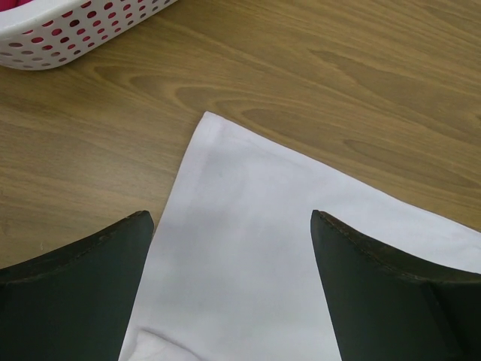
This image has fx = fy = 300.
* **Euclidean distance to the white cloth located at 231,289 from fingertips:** 4.0 in.
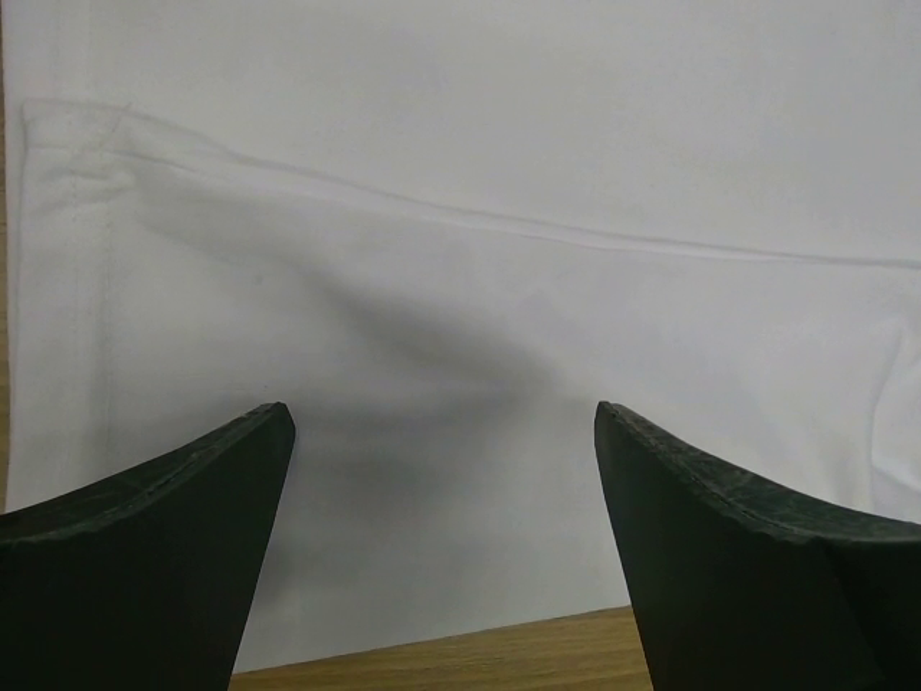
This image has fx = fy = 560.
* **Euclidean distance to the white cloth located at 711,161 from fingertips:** 5.5 in.
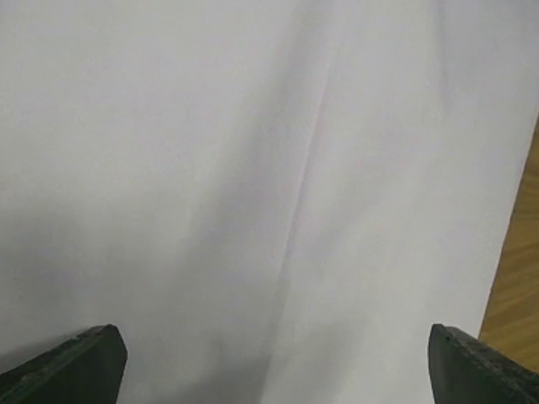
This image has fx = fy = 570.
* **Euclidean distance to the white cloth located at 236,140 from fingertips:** 2.5 in.
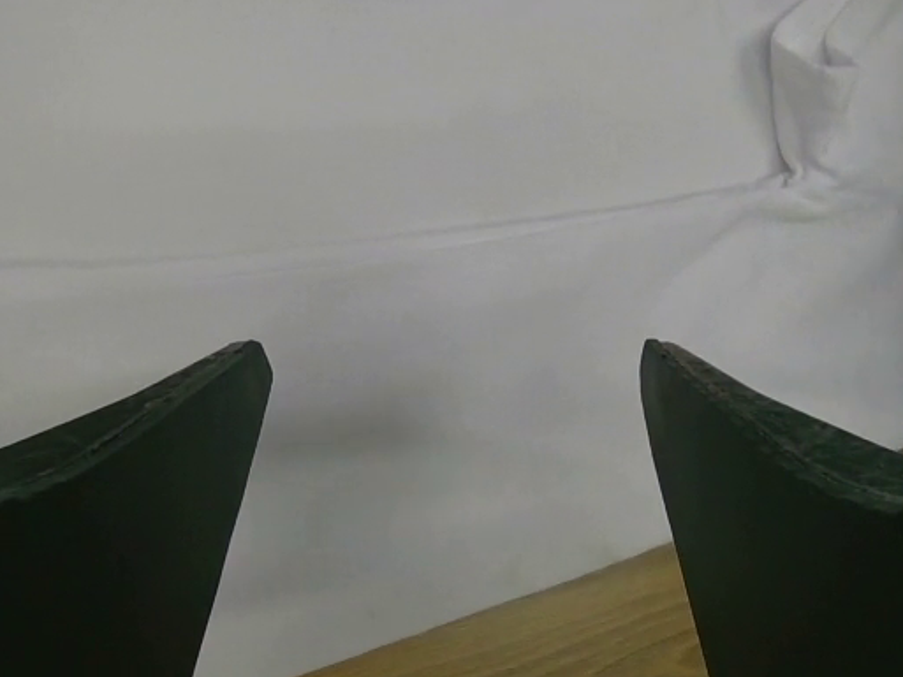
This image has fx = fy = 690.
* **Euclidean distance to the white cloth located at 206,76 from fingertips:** 5.2 in.
